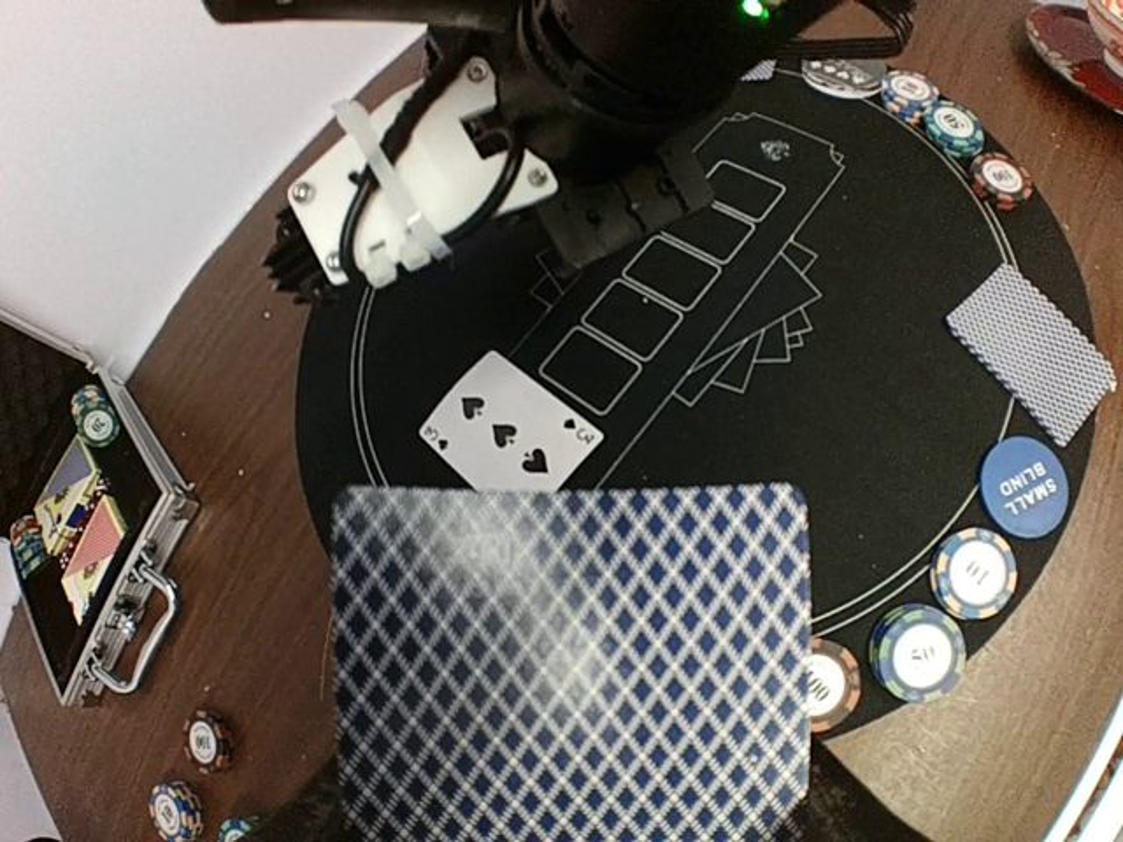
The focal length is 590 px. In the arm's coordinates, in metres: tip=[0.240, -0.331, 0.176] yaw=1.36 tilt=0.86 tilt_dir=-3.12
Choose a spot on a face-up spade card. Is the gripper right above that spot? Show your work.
Face-up spade card: at (500, 430)
Going straight down, the gripper lands at: (583, 744)
Error right in the picture ~ -0.084 m
Error up in the picture ~ 0.134 m
Picture right, in the arm's axes = (cos(yaw), sin(yaw)) = (cos(1.36), sin(1.36)) = (0.209, 0.978)
Picture up, in the arm's axes = (-sin(yaw), cos(yaw)) = (-0.978, 0.209)
Move = error right * picture right + error up * picture up = -0.084 * (0.209, 0.978) + 0.134 * (-0.978, 0.209) = (-0.149, -0.054) m
New position = tip + move = (0.240, -0.331) + (-0.149, -0.054) = (0.091, -0.385) m
Length of the move = sqrt((-0.149)**2 + (-0.054)**2) = 0.158 m
Lined up (within 0.02 m)? 0.158 >= 0.02, so no
